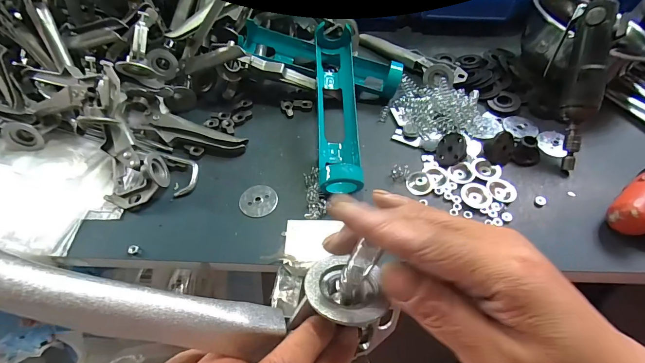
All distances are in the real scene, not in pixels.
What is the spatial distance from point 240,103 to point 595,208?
0.499 m

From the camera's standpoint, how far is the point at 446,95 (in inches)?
19.18

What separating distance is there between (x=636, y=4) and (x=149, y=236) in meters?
0.884

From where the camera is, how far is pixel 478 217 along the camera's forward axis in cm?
40.1

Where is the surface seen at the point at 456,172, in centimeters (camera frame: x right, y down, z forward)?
(17.6, -1.2, 43.4)

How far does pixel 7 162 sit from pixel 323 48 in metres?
0.465

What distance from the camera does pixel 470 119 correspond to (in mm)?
474

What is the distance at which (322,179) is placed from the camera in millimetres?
392

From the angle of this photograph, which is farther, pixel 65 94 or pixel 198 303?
pixel 65 94

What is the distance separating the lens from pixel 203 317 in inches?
5.96

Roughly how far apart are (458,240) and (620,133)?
0.535m

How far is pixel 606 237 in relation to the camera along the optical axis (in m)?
0.381

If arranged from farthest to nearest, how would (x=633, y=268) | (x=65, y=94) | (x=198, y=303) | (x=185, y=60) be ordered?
(x=185, y=60), (x=65, y=94), (x=633, y=268), (x=198, y=303)

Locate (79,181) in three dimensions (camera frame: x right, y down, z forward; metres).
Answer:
(-0.313, 0.000, 0.426)

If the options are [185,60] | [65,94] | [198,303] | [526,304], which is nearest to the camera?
[526,304]

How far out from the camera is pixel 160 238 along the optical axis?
0.394 meters

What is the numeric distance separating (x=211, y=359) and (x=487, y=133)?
448 millimetres

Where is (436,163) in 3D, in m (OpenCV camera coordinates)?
(0.153, -0.025, 0.446)

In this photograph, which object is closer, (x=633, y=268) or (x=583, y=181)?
(x=633, y=268)

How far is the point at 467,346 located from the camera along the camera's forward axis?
126 mm

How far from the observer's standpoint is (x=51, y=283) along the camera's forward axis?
12.2 cm

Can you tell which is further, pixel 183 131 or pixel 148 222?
pixel 183 131

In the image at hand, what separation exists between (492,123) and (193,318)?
0.478 meters
